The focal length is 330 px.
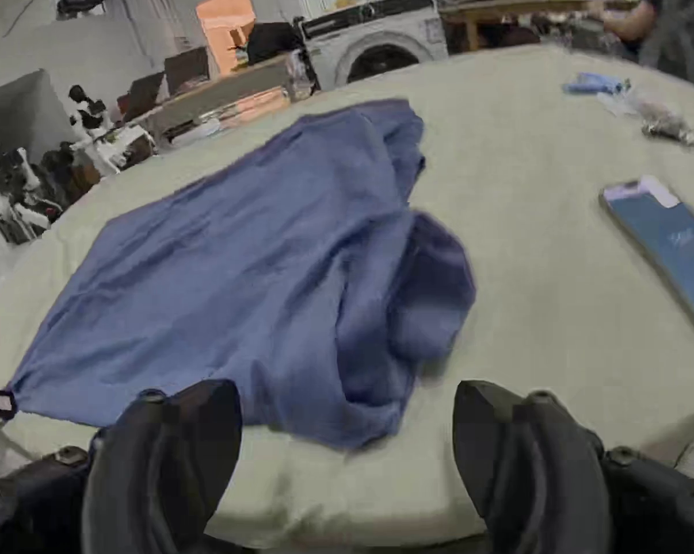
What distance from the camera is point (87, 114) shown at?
262.2 cm

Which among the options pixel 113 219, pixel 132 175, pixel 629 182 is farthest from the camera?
pixel 132 175

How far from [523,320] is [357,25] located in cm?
139.0

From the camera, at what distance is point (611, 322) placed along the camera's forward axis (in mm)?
145

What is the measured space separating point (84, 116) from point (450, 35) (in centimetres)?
384.6

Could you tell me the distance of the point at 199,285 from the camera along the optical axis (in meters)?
0.285

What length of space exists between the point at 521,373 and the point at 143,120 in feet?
5.235

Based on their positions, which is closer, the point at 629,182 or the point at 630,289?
the point at 630,289

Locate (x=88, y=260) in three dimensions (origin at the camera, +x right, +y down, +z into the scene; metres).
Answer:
(-0.437, -0.016, 0.443)

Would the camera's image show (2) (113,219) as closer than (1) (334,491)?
No

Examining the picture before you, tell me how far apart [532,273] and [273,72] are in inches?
52.40

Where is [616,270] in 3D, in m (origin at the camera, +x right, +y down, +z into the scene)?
(0.174, 0.001, 0.165)

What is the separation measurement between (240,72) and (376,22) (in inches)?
23.62

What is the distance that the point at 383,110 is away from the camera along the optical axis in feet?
1.433

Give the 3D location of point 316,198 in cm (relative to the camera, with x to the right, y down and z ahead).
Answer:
(-3.2, -8.1, 33.3)

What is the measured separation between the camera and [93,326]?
295 millimetres

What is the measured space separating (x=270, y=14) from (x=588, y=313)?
21.866ft

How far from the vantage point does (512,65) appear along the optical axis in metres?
0.624

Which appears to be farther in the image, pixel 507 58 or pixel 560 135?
pixel 507 58

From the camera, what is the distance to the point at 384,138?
1.253ft

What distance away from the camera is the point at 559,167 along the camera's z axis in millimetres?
262

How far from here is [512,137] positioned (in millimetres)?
334

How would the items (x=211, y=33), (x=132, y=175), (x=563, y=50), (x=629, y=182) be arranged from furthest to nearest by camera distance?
(x=211, y=33)
(x=132, y=175)
(x=563, y=50)
(x=629, y=182)
